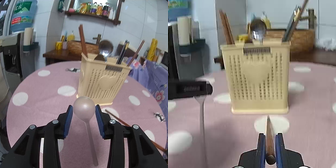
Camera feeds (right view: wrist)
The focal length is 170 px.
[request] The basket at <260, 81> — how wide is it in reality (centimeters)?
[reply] Around 13.1 centimetres across.
